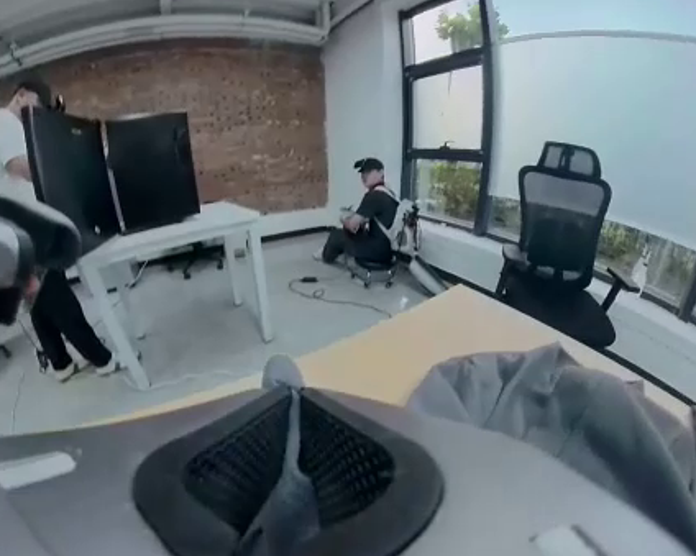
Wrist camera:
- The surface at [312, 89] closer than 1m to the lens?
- nope
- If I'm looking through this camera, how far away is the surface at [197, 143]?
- 2.120m
